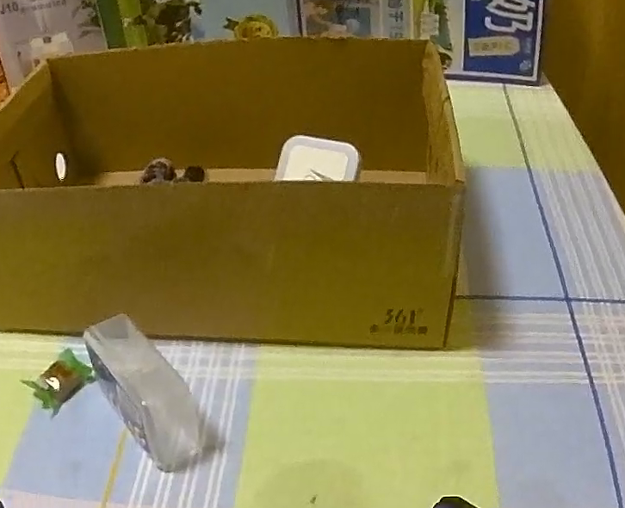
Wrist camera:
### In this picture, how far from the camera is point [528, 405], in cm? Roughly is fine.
Approx. 39 cm.

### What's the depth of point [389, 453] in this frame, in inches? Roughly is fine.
Approx. 14 in.

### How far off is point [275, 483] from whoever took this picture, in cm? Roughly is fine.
Approx. 35 cm.

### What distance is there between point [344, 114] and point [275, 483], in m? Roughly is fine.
Approx. 0.32 m.

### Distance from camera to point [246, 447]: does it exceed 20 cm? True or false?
True.

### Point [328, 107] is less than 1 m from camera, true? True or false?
True.

